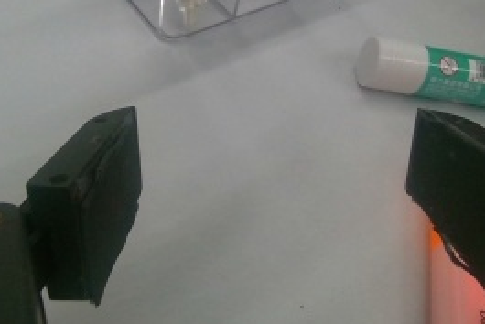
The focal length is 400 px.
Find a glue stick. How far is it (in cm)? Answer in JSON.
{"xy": [403, 68], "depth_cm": 18.7}
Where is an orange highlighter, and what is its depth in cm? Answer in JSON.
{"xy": [469, 321], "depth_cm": 12.8}
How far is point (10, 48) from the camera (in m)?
0.178
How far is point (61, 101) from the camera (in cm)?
16.6
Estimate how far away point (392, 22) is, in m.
0.244
